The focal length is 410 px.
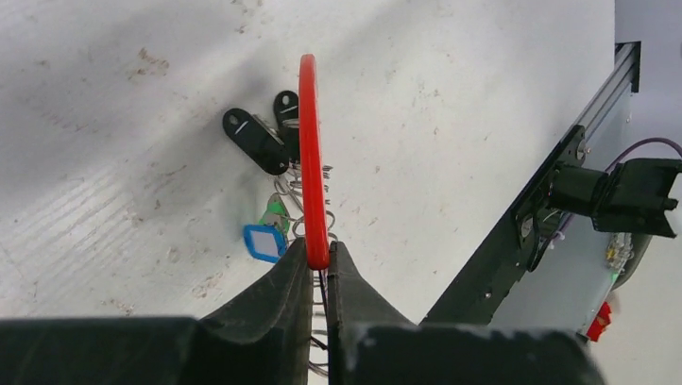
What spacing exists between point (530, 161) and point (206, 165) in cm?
42.4

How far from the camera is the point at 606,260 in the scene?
88.1cm

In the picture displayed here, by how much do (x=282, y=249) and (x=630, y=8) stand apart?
68.5 centimetres

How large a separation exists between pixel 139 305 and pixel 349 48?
213 millimetres

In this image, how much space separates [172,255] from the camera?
23.7 cm

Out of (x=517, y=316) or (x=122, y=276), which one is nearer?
(x=122, y=276)

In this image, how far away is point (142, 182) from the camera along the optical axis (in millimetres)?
217

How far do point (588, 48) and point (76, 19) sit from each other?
0.594 metres

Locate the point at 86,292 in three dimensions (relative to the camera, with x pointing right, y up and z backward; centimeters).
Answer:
(-13.4, -5.2, -21.0)

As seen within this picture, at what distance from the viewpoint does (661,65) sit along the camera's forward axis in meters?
0.654

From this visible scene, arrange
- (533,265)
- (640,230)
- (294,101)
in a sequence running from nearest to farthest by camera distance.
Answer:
(294,101)
(640,230)
(533,265)

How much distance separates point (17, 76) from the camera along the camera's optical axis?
173mm

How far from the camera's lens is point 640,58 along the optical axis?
668 mm

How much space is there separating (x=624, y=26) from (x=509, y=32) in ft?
1.243

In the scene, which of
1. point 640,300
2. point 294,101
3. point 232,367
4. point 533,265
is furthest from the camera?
point 640,300

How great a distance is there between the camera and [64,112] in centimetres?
18.7

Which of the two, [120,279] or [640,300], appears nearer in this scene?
[120,279]

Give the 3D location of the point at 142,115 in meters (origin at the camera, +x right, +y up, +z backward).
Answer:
(-0.103, 0.040, -0.209)

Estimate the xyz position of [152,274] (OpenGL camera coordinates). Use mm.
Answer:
(-108, -47, -232)

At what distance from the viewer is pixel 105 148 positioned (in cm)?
20.1

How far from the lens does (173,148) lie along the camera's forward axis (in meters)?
0.223

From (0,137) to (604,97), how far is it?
28.70 inches

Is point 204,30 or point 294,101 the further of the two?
point 294,101
